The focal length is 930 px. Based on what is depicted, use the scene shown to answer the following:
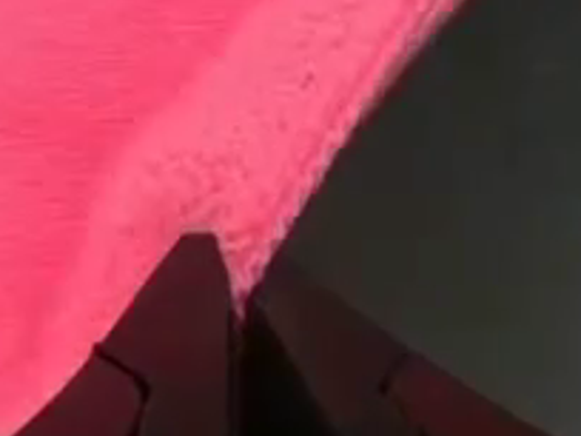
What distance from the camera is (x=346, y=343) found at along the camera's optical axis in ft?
0.262

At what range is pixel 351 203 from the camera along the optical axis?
0.196 metres

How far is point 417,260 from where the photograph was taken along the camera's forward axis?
0.667 ft

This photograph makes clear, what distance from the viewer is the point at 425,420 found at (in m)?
0.068

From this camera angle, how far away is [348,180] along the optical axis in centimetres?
19.6

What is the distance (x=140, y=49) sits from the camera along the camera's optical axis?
14.9 cm

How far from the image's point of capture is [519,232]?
0.213m

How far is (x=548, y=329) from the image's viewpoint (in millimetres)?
217

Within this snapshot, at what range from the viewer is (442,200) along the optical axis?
0.205 meters

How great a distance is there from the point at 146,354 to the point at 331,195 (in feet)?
0.400

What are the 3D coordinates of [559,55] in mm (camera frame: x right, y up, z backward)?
(59, 37, -216)

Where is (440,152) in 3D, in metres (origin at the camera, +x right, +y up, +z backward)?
(0.031, 0.014, -0.205)

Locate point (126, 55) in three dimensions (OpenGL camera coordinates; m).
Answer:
(-0.027, 0.027, -0.149)
